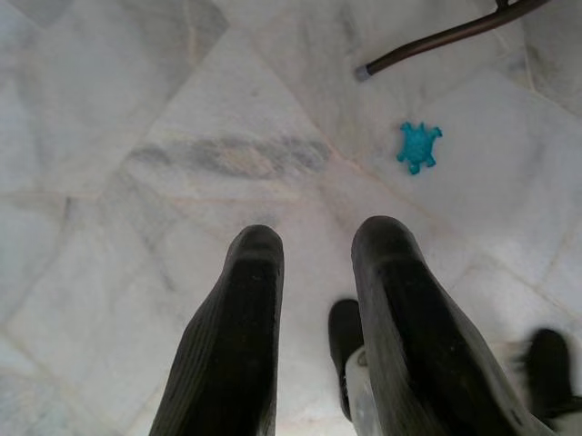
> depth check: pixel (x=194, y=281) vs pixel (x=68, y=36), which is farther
Pixel (x=68, y=36).
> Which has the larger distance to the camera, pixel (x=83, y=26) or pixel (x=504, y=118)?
Pixel (x=83, y=26).
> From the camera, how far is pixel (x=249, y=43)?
Approx. 68.6 cm.
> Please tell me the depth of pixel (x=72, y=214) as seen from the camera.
Approx. 67.6 cm.
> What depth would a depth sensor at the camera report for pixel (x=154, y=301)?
Approx. 63.9 cm.
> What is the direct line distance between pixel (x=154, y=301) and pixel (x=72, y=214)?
Approx. 22.7 cm.
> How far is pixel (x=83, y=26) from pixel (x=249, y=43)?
Approx. 36.1 cm.
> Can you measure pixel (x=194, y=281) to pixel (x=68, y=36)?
Approx. 57.6 cm.
